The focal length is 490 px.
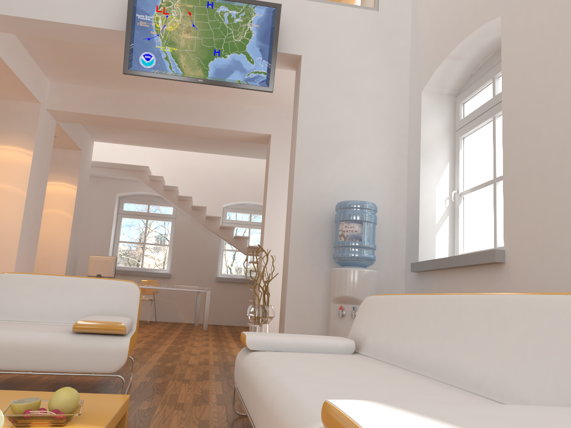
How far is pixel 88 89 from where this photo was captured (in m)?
6.97

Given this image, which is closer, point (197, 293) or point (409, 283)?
point (409, 283)

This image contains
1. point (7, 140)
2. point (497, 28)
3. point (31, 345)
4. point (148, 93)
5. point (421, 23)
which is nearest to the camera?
point (31, 345)

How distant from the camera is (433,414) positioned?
2.66 feet

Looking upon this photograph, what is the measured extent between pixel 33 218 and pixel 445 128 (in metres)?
5.43

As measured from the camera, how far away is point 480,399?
132cm

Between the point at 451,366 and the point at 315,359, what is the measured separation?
0.60 m

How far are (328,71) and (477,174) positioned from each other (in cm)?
174

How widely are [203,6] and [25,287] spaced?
2927mm

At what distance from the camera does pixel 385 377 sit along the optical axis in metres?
1.61

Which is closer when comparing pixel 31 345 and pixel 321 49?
pixel 31 345

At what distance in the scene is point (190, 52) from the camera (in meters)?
4.58

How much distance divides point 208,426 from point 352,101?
3501 millimetres

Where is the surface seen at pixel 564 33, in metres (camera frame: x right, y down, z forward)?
(1.55, -1.00, 2.74)

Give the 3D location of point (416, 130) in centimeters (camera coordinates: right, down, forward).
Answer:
(125, -80, 471)

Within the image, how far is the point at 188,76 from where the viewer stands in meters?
4.60

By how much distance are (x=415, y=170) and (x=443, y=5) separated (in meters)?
1.47

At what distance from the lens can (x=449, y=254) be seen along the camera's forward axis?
14.6ft

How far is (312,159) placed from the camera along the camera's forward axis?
4.73 meters

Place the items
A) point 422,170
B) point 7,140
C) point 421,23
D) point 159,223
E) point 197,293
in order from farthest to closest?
point 159,223 → point 197,293 → point 7,140 → point 421,23 → point 422,170

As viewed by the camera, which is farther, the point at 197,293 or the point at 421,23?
the point at 197,293

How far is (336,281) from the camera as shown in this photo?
4205mm

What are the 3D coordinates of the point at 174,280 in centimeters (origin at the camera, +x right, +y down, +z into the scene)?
(-236, 141, 1056)
